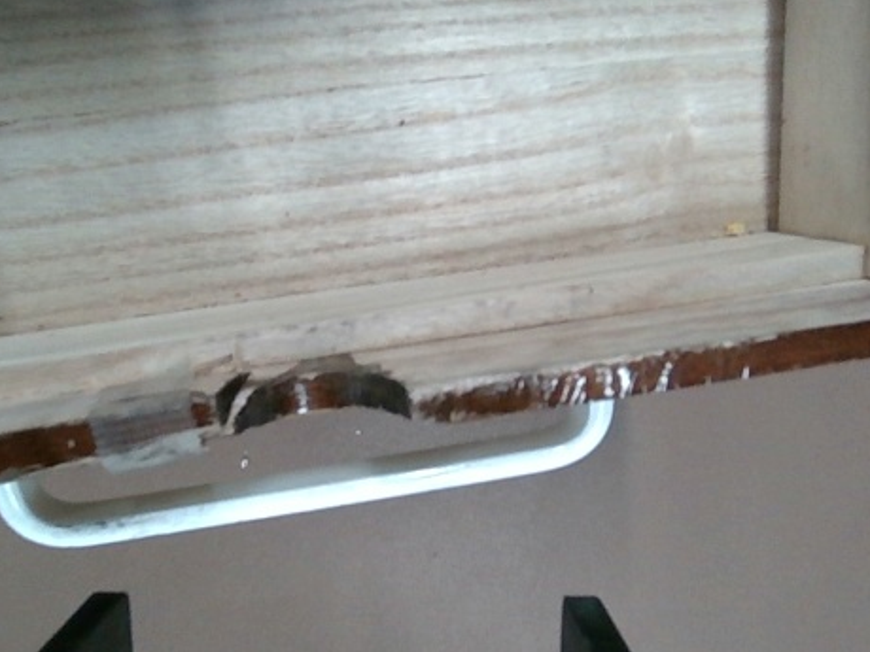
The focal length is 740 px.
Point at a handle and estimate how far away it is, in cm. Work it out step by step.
Position in the image: (42, 518)
Edges: (2, 518), (602, 439)
Size in the image = √((602 - 2)² + (518 - 439)²) = 605 px
True size ≈ 16.0 cm
Distance from the camera = focal length · true size / size in the image = 740 · 16.0 / 605 = 19.6 cm
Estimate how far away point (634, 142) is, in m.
0.214
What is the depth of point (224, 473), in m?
0.342
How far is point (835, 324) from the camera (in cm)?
16.3
